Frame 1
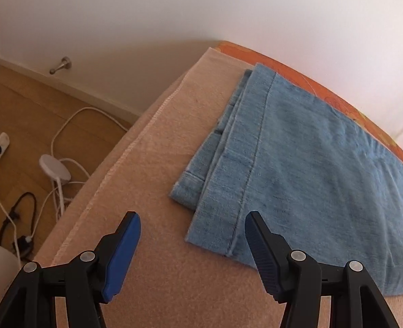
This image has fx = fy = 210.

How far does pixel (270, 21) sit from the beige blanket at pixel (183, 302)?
410 mm
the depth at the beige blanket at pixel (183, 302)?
95 mm
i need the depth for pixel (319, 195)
160 mm
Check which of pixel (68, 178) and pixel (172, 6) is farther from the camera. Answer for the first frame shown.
pixel (68, 178)
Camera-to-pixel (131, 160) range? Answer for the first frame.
140 mm
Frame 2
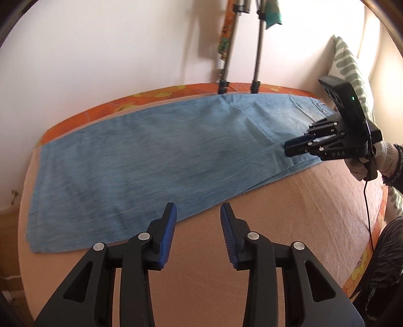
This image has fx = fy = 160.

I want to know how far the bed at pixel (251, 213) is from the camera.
194 mm
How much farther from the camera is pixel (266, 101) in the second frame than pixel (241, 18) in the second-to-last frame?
57 mm
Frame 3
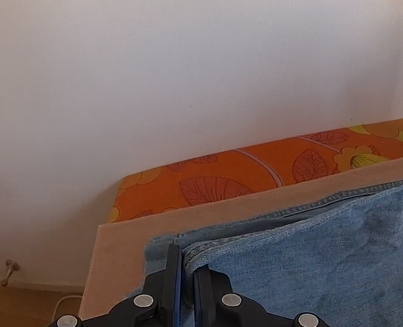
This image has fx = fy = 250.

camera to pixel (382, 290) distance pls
116 mm
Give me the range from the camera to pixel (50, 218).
382 mm
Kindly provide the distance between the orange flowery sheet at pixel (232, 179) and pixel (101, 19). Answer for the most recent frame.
220 mm
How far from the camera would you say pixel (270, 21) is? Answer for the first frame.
299 mm
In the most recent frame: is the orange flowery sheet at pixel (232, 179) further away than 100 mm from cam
yep
